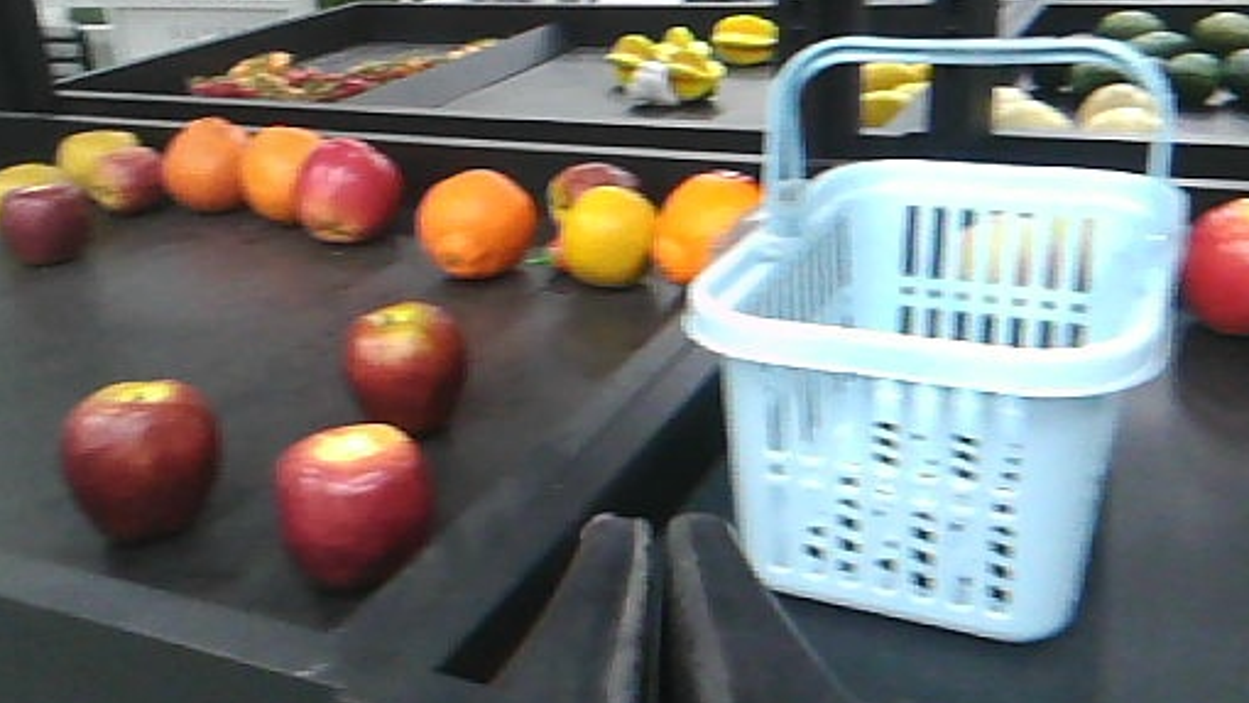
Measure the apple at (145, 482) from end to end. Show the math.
True size ≈ 8.3 cm
Edges: (131, 383), (154, 538)
Apparent size = √((154 − 131)² + (538 − 383)²) = 157 px
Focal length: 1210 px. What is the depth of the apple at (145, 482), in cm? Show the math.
Depth = focal length × true size / apparent size = 1210 × 8.3 / 157 = 64.0 cm
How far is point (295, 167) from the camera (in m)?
1.161
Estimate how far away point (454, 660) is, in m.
0.453
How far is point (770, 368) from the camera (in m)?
0.515
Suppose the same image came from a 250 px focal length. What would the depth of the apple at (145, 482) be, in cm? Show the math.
Depth = focal length × true size / apparent size = 250 × 8.3 / 157 = 13.2 cm
